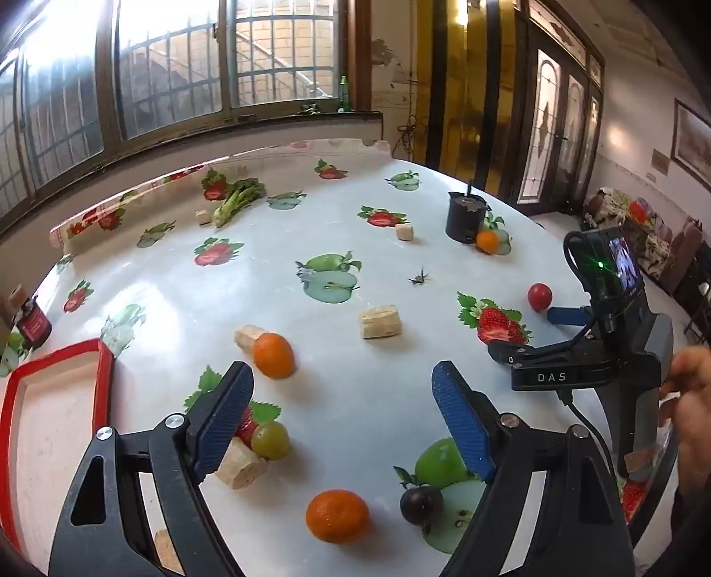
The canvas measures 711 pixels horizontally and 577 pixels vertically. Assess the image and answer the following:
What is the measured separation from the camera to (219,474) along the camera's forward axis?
0.131m

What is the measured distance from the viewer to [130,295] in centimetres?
29.2

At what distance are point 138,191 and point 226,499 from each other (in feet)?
1.763

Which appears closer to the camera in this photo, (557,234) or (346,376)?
(346,376)

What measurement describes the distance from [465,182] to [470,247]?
45.60 inches

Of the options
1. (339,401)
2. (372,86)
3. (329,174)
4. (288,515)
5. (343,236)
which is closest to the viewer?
(288,515)

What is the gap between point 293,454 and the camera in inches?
6.43

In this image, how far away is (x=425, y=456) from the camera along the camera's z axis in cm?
16.0

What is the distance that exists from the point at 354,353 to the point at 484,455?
17.3cm

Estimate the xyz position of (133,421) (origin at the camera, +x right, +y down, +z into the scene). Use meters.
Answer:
(-0.179, 0.113, 0.165)

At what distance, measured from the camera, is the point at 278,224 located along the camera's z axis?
0.419 metres

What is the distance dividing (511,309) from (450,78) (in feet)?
4.425

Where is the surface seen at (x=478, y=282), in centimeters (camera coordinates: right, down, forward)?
(16.6, -1.0, 30.3)

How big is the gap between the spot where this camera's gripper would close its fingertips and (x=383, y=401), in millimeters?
88

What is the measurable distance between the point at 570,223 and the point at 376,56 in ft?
9.515

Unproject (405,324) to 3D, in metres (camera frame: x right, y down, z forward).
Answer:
(0.062, 0.032, 0.257)

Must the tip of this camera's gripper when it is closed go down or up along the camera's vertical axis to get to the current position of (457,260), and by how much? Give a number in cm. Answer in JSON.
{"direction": "up", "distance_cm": 7.6}

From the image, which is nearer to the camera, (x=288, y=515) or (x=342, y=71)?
(x=288, y=515)

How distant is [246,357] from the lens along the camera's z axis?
22.7 cm

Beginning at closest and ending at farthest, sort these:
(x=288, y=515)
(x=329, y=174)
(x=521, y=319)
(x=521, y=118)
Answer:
1. (x=288, y=515)
2. (x=521, y=319)
3. (x=329, y=174)
4. (x=521, y=118)

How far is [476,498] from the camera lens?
0.129 meters

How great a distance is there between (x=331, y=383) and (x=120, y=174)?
138.5 centimetres

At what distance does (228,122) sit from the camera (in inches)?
41.96

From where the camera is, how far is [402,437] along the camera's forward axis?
0.172 metres

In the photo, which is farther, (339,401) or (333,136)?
(333,136)

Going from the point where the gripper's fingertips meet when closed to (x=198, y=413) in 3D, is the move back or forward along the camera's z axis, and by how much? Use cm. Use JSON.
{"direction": "back", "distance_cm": 5.6}

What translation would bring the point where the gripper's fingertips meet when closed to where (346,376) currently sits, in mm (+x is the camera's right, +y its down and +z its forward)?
(5, 34, 84)
